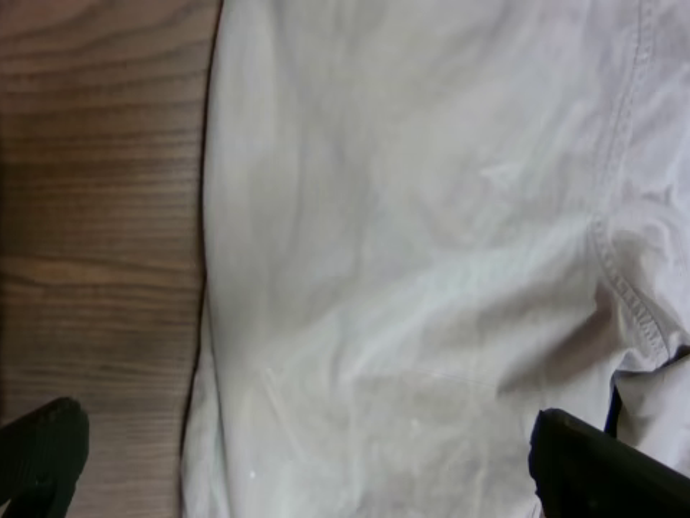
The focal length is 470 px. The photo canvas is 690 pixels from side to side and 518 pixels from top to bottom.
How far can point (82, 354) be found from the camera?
219 mm

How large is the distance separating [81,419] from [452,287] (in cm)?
22.5

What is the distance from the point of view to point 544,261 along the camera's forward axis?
0.301 m

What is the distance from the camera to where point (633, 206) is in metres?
0.316

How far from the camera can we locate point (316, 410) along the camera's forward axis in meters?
0.270

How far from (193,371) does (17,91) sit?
6.03 inches

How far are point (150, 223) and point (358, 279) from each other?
113 millimetres

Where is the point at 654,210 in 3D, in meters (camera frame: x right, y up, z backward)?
(0.205, 0.032, -0.323)

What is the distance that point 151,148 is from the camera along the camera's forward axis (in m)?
0.212

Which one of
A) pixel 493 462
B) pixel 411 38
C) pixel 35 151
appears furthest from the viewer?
pixel 493 462

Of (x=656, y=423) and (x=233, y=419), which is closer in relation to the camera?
(x=233, y=419)

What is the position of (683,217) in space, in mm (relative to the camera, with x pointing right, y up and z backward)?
(231, 28, -333)

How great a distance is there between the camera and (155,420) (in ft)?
0.784

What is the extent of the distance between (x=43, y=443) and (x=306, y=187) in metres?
0.181

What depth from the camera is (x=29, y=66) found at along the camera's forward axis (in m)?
0.189

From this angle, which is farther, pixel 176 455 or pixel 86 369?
pixel 176 455

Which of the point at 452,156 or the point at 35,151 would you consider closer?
the point at 35,151

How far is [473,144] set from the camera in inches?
10.55

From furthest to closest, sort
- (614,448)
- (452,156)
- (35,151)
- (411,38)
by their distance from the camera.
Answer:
(452,156)
(411,38)
(35,151)
(614,448)

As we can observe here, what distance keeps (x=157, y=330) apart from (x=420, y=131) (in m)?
0.173

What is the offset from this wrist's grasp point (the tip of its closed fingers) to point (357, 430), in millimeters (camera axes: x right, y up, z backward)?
(14, -70, -187)

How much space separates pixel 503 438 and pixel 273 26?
0.949 ft

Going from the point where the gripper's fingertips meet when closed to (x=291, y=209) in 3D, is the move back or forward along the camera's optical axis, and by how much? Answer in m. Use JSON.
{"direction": "forward", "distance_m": 0.145}

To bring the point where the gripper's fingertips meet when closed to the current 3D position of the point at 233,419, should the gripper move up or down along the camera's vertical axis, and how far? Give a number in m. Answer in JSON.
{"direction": "down", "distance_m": 0.054}

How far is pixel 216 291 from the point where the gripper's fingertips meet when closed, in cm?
15.4

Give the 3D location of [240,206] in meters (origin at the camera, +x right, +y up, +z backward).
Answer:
(-0.053, 0.026, -0.231)

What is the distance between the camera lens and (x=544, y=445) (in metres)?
0.094
